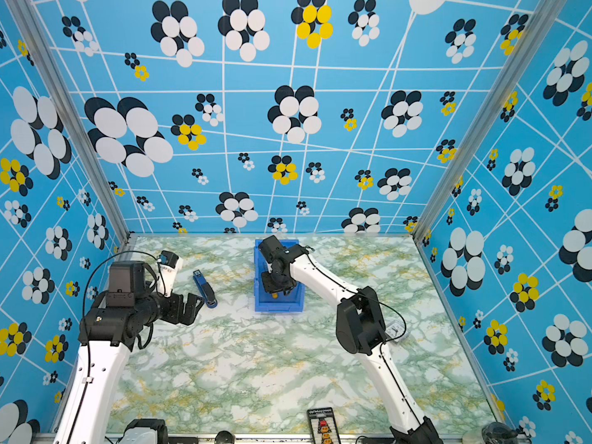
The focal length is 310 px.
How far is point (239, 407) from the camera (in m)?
0.823
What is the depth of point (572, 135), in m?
0.669
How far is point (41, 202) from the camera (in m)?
0.804
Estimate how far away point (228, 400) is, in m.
0.836
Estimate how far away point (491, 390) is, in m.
0.880
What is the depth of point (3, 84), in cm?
67.3
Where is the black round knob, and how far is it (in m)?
(224, 441), 0.680 m
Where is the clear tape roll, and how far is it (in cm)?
(489, 440), 67.4 cm
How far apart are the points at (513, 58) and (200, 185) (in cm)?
92.8
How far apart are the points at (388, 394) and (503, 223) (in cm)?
59.6
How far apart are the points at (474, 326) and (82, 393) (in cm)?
106.2
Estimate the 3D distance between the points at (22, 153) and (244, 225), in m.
0.729
